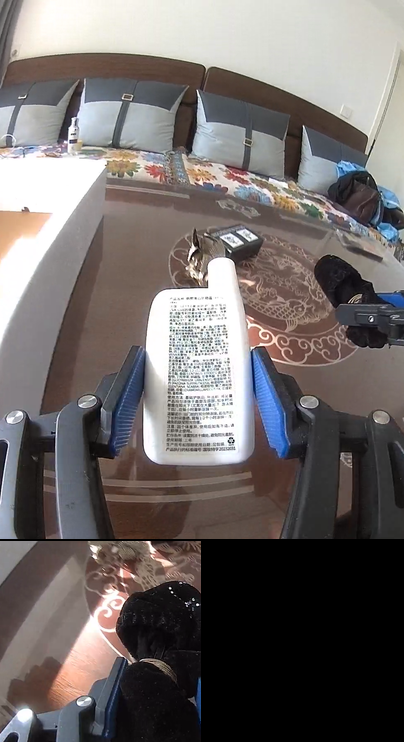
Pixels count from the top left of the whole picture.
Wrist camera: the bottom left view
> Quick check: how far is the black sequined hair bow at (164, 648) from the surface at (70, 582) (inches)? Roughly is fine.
8 inches
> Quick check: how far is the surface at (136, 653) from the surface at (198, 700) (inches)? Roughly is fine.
2 inches
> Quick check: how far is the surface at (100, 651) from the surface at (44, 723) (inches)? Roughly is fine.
6 inches
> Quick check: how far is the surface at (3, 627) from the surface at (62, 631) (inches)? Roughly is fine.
4 inches
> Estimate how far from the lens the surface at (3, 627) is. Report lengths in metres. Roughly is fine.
0.28 metres
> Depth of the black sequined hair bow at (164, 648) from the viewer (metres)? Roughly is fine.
0.11 metres
